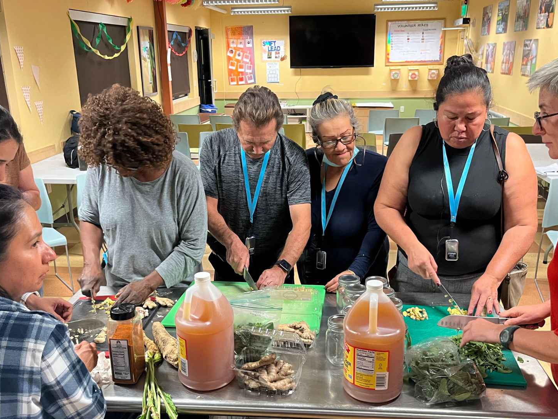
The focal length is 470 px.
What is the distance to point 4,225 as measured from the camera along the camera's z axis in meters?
0.97

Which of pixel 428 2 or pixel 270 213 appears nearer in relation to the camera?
pixel 270 213

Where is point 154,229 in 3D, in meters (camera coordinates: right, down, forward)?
(-0.45, 0.07, 1.68)

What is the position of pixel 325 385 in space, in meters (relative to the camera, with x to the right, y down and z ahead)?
(0.12, 0.45, 1.20)

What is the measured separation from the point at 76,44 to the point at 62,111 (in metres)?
0.89

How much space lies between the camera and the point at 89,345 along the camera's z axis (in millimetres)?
1226

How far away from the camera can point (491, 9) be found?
7.62 metres

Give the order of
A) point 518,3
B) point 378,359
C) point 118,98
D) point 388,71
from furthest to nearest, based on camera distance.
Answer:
point 388,71, point 518,3, point 118,98, point 378,359

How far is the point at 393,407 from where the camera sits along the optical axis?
1120 millimetres

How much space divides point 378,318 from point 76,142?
4.14m

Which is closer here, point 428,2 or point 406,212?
point 406,212

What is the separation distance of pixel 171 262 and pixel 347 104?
951 mm

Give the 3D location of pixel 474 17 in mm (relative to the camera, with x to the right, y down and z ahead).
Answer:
(3704, -3632, 8840)

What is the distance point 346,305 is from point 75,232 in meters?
4.27

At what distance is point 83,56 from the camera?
5570 mm

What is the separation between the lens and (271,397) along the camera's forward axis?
1.18m

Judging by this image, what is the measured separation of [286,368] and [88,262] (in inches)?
36.0

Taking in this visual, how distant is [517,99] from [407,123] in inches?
72.2

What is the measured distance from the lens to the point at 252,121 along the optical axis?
6.10 feet

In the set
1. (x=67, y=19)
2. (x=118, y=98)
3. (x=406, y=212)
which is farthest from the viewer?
(x=67, y=19)

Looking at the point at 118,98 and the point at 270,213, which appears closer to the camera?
the point at 118,98

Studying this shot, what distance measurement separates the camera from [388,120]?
19.5ft

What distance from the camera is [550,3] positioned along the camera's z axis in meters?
5.28
